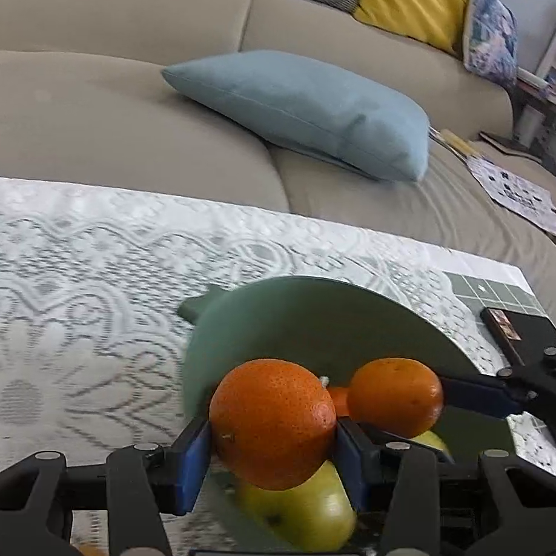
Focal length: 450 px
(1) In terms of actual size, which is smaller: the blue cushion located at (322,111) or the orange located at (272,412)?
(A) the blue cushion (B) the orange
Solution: B
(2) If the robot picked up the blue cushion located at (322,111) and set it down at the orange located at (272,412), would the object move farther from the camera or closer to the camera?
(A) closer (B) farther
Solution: A
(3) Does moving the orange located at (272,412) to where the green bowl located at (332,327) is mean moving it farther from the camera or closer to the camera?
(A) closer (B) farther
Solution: B
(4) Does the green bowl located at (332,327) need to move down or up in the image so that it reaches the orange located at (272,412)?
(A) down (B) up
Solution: A
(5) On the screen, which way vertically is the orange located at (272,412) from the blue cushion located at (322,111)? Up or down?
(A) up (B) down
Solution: B
